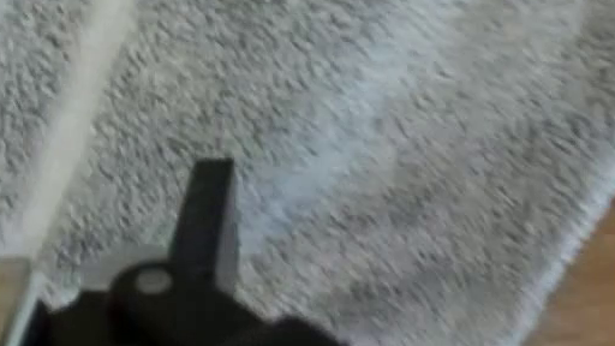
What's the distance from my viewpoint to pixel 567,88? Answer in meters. Depth: 0.206 m.
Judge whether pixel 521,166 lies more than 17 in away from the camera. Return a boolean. false
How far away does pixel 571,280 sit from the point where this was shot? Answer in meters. Approximately 0.243 m.
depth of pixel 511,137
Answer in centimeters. 21.3 cm, roughly.
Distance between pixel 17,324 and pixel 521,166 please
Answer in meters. approx 0.142 m
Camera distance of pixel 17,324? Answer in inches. Maybe 4.2 in.
